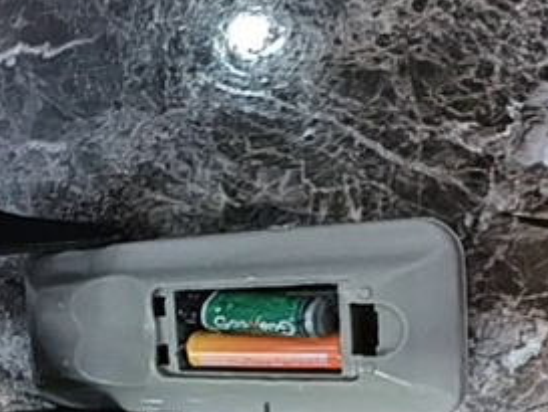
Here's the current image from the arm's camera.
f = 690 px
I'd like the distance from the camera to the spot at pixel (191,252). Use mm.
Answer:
It's roughly 177 millimetres from the lens.
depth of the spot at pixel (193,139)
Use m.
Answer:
Close to 0.197 metres.
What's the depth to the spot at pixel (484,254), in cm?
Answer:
The camera is 16.6 centimetres from the spot at pixel (484,254).
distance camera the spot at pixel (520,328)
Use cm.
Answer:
It's about 16.3 centimetres away.
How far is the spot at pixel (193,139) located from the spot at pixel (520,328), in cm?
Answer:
Estimated: 10.4 centimetres.
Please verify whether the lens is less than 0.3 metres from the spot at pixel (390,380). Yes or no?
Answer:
yes
